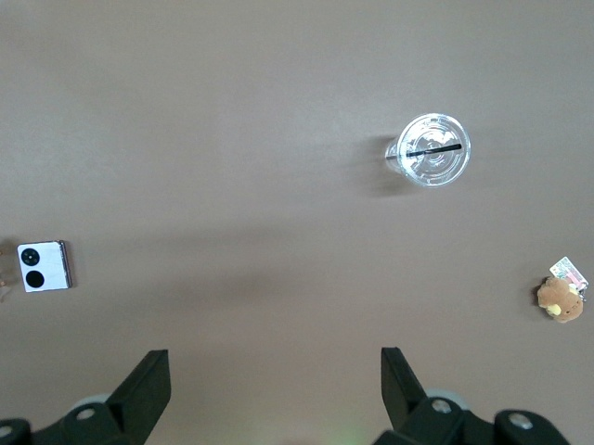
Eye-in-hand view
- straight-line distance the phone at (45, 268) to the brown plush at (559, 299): 894 mm.
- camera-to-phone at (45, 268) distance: 613 mm.
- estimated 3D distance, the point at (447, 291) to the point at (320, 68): 449 mm.
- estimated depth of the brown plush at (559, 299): 620 mm.
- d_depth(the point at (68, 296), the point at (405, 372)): 513 mm.
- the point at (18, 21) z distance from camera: 574 mm.
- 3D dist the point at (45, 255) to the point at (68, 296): 83 mm.
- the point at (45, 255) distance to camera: 610 mm.
